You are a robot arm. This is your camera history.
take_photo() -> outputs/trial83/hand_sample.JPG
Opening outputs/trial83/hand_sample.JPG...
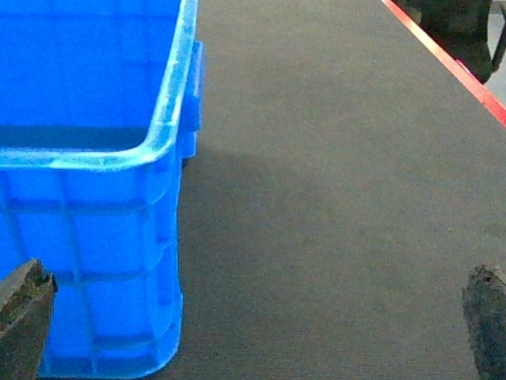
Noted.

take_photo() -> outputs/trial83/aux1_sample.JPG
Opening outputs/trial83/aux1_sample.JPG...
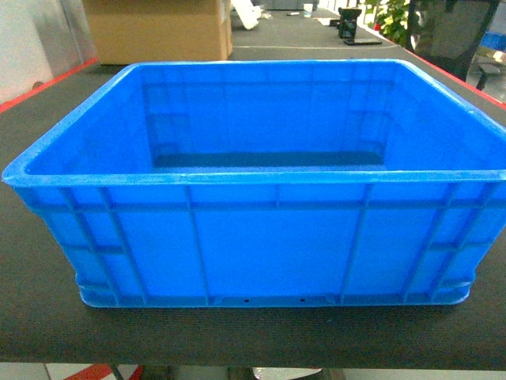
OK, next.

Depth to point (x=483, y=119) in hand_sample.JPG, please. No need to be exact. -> 68 centimetres
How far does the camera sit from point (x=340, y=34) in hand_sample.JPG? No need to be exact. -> 96 centimetres
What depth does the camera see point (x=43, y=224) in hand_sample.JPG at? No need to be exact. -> 25 centimetres
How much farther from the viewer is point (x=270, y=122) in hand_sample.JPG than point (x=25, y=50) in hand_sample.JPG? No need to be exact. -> 13 centimetres
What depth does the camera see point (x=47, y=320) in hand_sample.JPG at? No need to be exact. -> 10 centimetres
